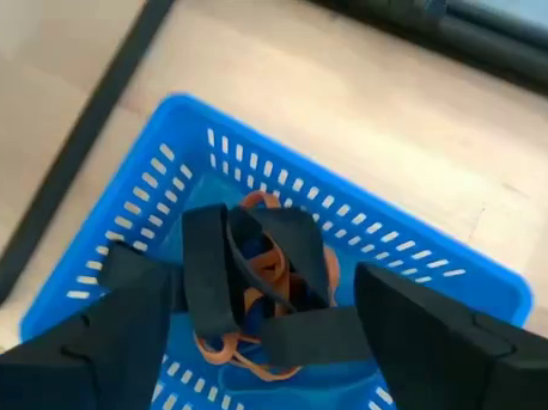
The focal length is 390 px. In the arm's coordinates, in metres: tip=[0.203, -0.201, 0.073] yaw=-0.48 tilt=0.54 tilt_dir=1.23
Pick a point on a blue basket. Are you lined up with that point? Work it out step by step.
Blue basket: at (200, 160)
Spot straight below the gripper: (268, 280)
Error right in the image ~ -0.033 m
Error up in the image ~ 0.059 m
Image right, in the arm's axes = (cos(yaw), sin(yaw)) = (cos(-0.48), sin(-0.48)) = (0.887, -0.462)
Image up, in the arm's axes = (-sin(yaw), cos(yaw)) = (0.462, 0.887)
Move = error right * image right + error up * image up = -0.033 * (0.887, -0.462) + 0.059 * (0.462, 0.887) = (-0.002, 0.068) m
New position = tip + move = (0.203, -0.201) + (-0.002, 0.068) = (0.201, -0.133) m
Length of the move = sqrt((-0.002)**2 + 0.068**2) = 0.068 m
Lined up (within 0.02 m)? 0.068 >= 0.02, so no
